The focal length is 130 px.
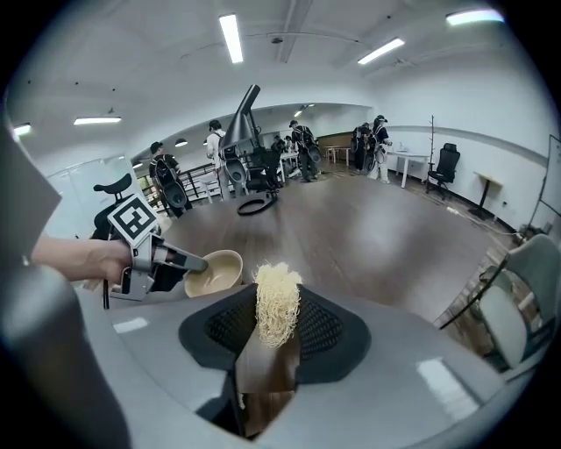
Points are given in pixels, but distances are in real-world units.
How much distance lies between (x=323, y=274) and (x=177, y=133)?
4.481 m

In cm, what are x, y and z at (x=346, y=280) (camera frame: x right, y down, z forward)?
(12.1, 10.7, 21.0)

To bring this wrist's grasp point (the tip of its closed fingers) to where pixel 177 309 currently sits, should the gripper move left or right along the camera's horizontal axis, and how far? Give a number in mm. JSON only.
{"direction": "left", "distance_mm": 44}

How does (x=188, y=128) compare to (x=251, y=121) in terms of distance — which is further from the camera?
(x=188, y=128)

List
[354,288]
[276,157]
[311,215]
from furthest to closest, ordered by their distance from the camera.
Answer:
[276,157] > [311,215] > [354,288]

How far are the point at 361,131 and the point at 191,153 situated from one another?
5.027 metres

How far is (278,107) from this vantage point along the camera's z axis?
2.894m

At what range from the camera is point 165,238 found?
0.465 m

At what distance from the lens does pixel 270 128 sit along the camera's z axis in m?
3.879

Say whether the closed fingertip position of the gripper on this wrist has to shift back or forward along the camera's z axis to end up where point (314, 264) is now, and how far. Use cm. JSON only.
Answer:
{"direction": "forward", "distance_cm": 15.2}

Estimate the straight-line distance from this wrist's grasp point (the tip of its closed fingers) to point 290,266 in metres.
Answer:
0.167

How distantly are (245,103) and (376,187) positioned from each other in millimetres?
707

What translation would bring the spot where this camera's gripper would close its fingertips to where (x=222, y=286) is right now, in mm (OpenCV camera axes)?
(-104, 77, 127)

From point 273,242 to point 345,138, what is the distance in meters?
4.965

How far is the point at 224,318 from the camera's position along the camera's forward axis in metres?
0.064

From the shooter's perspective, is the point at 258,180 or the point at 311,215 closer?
the point at 311,215

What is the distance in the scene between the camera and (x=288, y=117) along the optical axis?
3732 mm

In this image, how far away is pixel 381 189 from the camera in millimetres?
539

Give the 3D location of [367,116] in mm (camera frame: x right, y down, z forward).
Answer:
(2668, -3126, 2909)

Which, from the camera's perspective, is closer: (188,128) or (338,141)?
(188,128)

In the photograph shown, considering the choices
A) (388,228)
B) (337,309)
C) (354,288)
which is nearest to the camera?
(337,309)

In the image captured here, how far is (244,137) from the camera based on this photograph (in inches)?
16.84

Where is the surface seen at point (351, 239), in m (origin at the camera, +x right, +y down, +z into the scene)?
(0.176, 0.047, 0.298)

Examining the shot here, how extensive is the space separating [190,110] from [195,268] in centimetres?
413.9

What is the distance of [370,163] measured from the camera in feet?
9.388

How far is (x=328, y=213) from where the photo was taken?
42.8 cm
